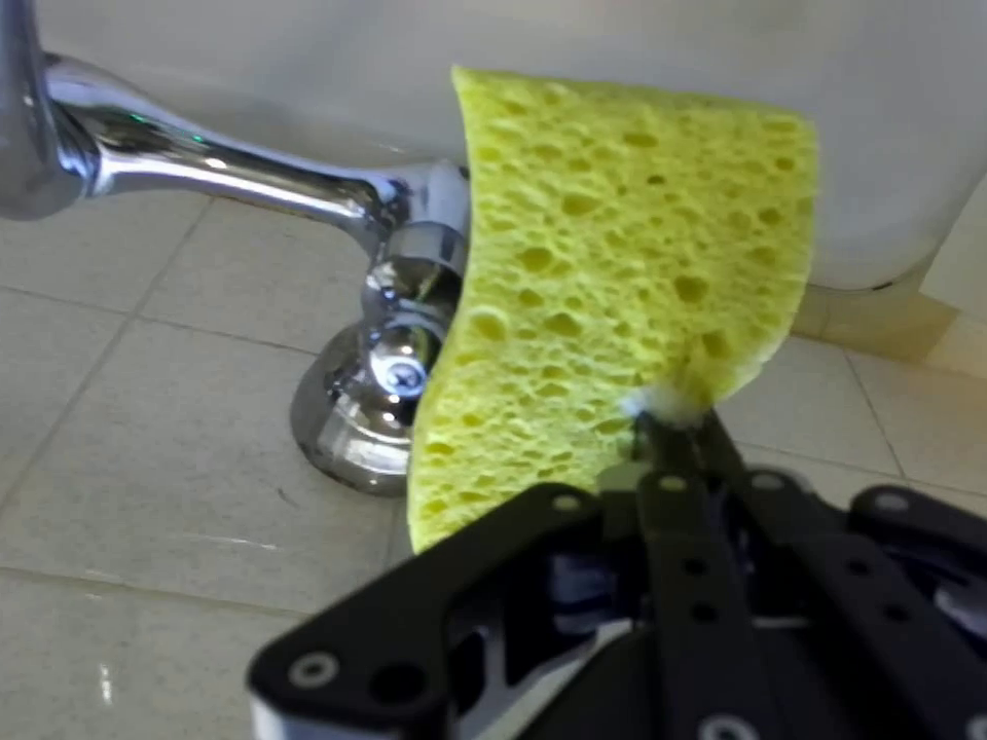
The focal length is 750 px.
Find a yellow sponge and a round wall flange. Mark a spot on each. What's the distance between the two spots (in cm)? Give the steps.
Yellow sponge: at (632, 236), depth ≈ 13.7 cm
Round wall flange: at (355, 410), depth ≈ 25.2 cm
Offset in the image plane ≈ 8.6 cm
Depth offset = 25.2 − 13.7 = 11.5 cm
Distance = √(offset in the image plane² + depth offset²) = √(8.6² + 11.5²) = 14.4 cm
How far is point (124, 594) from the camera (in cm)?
20.6
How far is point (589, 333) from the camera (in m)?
0.143
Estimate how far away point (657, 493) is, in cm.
12.4
